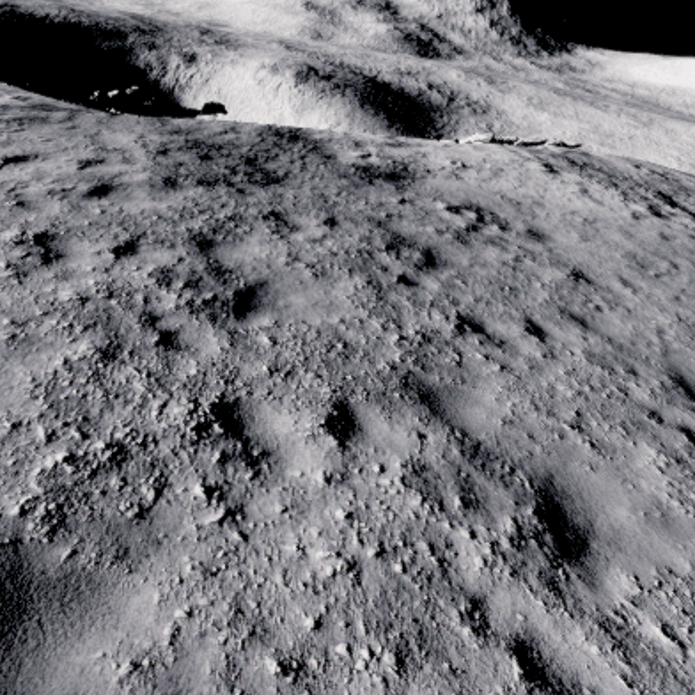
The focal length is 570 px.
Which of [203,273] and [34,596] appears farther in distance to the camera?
[203,273]

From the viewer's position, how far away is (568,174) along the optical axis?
21.9m

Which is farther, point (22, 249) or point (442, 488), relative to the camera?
point (22, 249)

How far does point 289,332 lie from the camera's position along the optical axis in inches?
258

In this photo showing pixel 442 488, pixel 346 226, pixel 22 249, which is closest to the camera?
pixel 442 488

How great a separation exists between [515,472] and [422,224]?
23.7 ft

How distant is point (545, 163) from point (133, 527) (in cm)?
2333

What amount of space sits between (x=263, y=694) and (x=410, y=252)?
7.73 meters

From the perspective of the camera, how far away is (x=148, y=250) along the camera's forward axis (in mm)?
7537

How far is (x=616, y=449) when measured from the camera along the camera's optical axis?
6175mm

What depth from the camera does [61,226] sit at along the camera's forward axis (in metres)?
7.56

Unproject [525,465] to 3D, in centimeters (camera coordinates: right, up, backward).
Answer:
(161, -103, -556)

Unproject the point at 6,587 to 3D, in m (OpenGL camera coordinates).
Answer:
(-1.91, -1.31, -3.24)

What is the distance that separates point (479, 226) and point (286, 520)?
975cm

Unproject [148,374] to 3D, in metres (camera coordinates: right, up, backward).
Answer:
(-1.88, -0.23, -5.26)

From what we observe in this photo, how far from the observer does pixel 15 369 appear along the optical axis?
4.85m

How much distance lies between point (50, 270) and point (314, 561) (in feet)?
15.5

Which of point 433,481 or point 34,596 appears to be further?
point 433,481

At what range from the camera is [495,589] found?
166 inches

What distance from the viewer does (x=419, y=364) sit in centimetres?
667

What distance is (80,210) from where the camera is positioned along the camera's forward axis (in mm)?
8191

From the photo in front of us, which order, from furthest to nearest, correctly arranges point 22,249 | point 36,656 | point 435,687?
point 22,249, point 435,687, point 36,656

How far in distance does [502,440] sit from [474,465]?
61 centimetres
